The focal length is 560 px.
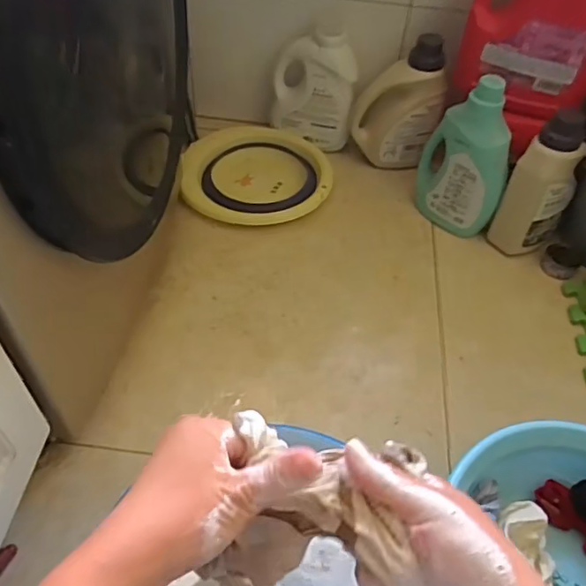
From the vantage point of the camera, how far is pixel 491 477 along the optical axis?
28.19 inches

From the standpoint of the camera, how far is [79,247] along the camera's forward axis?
0.58 meters

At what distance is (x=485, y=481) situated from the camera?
708 mm

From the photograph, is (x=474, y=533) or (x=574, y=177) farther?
(x=574, y=177)

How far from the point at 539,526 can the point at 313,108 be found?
0.90 m

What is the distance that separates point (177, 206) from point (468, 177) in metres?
0.56

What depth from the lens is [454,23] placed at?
1123 mm

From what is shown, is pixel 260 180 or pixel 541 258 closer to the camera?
pixel 541 258

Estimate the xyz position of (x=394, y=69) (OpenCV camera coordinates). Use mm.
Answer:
(209, -463, 1154)

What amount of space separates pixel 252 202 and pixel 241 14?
1.222 feet

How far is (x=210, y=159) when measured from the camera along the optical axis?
119.9cm

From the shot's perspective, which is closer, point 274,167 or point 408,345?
point 408,345

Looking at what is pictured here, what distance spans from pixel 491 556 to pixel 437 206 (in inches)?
36.48

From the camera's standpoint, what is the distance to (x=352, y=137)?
48.00 inches

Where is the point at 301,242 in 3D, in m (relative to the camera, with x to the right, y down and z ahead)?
(0.016, -0.095, 1.046)

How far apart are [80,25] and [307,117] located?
0.58m

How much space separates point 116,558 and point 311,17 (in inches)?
42.76

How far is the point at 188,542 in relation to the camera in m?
0.26

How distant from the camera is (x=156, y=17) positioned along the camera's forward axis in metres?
0.83

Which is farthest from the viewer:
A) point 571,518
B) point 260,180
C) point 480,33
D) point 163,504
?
point 260,180

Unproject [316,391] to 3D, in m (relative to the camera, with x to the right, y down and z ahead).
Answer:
(0.037, 0.155, 0.880)

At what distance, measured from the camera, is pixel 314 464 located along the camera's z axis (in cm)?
26.9

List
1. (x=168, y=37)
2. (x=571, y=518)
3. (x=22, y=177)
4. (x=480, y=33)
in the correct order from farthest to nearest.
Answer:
(x=480, y=33) → (x=168, y=37) → (x=571, y=518) → (x=22, y=177)
